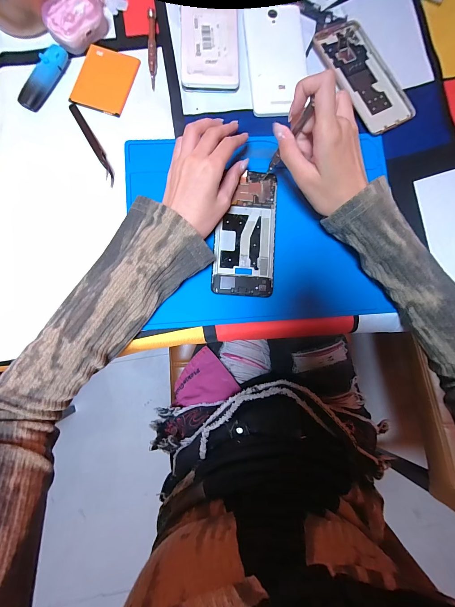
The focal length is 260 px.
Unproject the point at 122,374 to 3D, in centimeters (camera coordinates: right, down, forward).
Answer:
(-41.8, 28.1, 104.8)

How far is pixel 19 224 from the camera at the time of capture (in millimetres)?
428

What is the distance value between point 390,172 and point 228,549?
1.444 feet

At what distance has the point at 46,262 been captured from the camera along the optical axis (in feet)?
1.557

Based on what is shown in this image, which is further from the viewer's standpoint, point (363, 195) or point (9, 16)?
point (9, 16)

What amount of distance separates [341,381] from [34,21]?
2.159 ft

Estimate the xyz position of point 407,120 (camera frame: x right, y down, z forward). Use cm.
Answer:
(23.4, -23.7, 34.3)

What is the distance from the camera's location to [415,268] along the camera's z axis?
269 mm

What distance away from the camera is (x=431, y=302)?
0.274 metres

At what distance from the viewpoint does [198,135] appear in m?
0.271

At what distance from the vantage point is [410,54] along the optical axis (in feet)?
1.165

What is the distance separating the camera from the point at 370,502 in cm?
34.8

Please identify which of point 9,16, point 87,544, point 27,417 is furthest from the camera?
point 87,544

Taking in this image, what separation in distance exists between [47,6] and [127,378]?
99.4cm

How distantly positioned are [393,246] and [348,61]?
10.69 inches

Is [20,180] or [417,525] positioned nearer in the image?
[20,180]

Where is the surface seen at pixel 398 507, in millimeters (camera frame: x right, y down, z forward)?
(695, 830, 1077)

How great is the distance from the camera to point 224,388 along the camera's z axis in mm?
448

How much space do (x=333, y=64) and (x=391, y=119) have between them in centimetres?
10.3

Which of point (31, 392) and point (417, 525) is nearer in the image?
point (31, 392)

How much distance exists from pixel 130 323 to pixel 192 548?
20.7 cm

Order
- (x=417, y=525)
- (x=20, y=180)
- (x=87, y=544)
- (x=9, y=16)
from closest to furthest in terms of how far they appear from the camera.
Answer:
1. (x=9, y=16)
2. (x=20, y=180)
3. (x=87, y=544)
4. (x=417, y=525)

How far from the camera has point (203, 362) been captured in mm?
483
